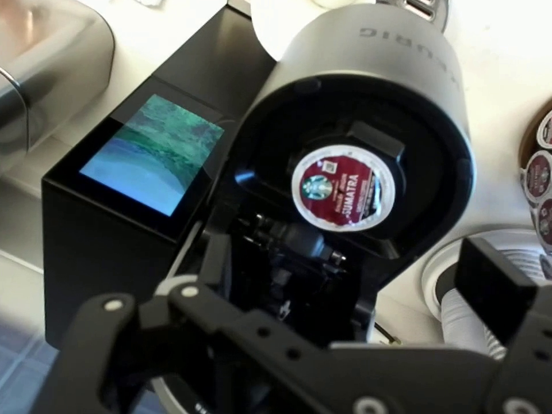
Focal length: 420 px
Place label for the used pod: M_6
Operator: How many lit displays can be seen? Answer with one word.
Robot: One
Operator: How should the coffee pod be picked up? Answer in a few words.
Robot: Gently by its rim, without piercing the lid
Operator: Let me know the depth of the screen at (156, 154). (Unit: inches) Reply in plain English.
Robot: Roughly 10.2 inches.
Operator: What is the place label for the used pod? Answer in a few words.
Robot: M_6
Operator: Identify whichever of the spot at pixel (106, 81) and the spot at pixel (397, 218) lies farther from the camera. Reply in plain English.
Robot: The spot at pixel (106, 81) lies farther out.
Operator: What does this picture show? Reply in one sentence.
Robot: A black and silver Keurig coffee maker is open on a counter with a Starbucks Sumatra pod in it, seen past the black parts of a gripper.
